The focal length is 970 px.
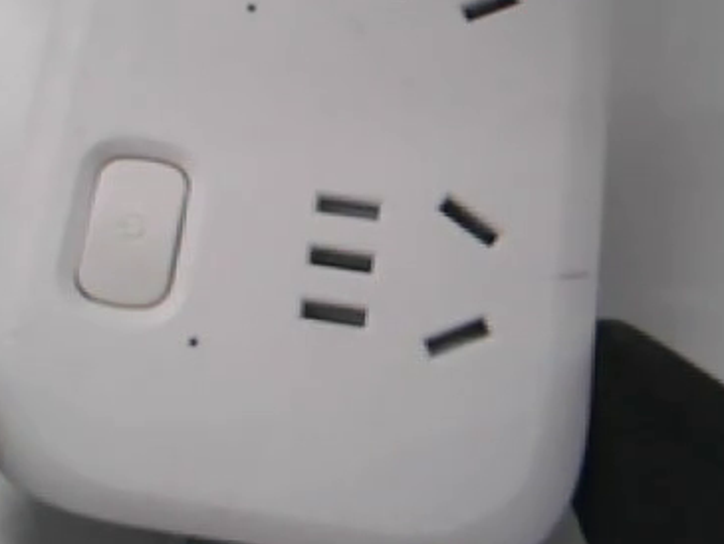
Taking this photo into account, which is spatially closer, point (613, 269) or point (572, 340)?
point (572, 340)

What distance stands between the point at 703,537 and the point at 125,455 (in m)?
0.058

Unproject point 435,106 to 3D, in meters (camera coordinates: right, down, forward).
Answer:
(0.009, -0.020, 0.118)

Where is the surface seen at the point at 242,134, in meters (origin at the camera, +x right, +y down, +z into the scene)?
(-0.014, -0.016, 0.115)

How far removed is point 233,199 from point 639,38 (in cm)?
7.7

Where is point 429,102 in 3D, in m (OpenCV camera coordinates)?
(0.008, -0.021, 0.118)

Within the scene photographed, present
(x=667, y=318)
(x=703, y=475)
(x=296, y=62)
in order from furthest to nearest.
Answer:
(x=667, y=318)
(x=296, y=62)
(x=703, y=475)

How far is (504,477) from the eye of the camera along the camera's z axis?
0.110m

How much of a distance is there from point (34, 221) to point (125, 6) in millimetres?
29

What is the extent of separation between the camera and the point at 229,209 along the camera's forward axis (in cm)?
11.3

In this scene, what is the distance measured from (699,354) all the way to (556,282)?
0.042m

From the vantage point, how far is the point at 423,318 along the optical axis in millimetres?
113

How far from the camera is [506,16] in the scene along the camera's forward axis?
0.398 ft

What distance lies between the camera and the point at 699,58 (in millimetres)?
155

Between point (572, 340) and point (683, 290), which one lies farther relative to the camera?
point (683, 290)

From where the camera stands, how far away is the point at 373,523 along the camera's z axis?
0.355 feet

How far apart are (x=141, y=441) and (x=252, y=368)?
0.047ft

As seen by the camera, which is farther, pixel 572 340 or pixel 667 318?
pixel 667 318

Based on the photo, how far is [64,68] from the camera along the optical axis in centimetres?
11.5

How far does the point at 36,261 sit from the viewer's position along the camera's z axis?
110 millimetres

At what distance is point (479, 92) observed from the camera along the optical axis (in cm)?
11.9

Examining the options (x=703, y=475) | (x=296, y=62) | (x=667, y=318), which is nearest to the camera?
(x=703, y=475)

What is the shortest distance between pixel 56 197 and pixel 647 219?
0.284 ft
